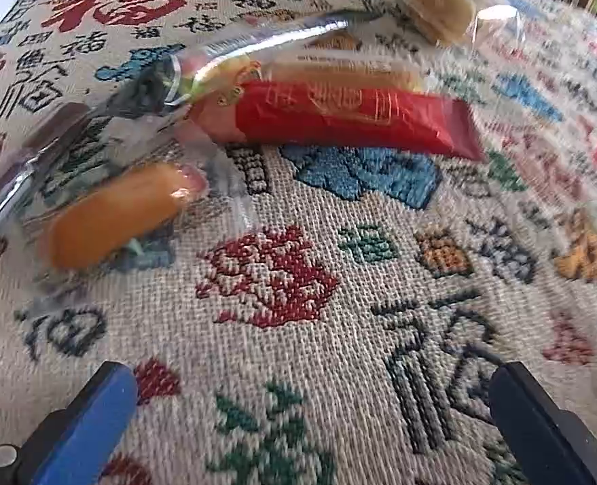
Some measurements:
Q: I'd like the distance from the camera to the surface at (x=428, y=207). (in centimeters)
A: Roughly 18.2 centimeters
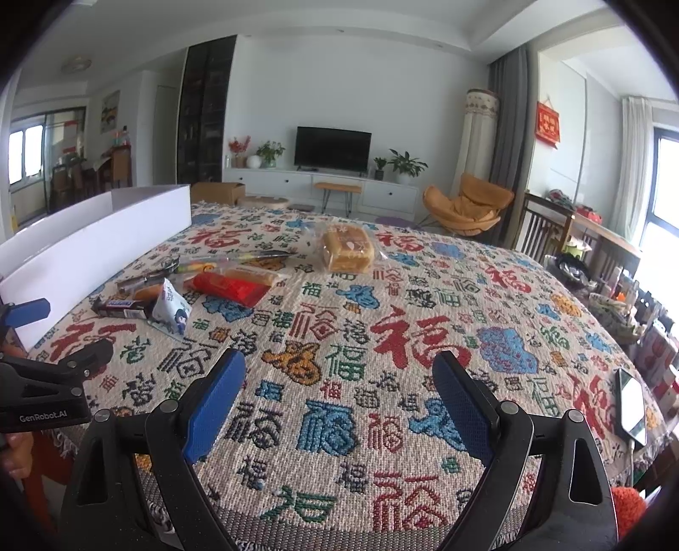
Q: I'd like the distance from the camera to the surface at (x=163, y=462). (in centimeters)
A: Roughly 4.3 centimeters
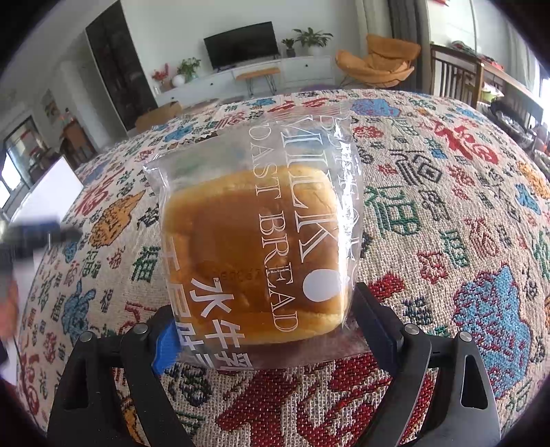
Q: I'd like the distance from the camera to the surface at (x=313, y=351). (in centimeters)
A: Roughly 8.6 centimeters
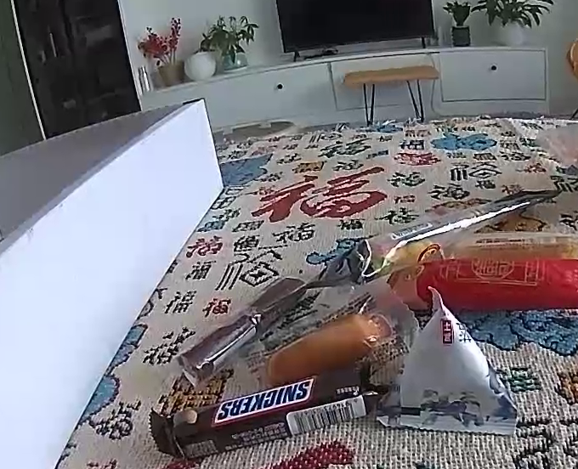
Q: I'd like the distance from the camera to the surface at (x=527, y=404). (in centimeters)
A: Roughly 21.0 centimeters
